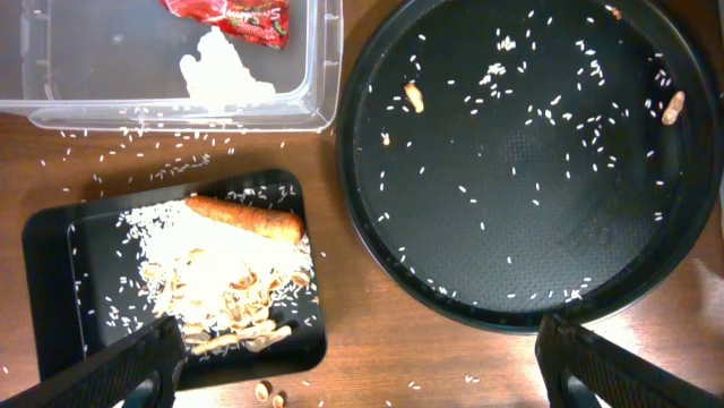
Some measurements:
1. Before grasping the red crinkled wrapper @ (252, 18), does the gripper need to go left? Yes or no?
Yes.
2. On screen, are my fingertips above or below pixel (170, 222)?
Below.
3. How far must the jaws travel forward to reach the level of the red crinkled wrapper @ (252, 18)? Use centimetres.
32.4
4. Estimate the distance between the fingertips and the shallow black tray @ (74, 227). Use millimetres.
411
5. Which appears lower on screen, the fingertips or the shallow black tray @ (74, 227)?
The fingertips.
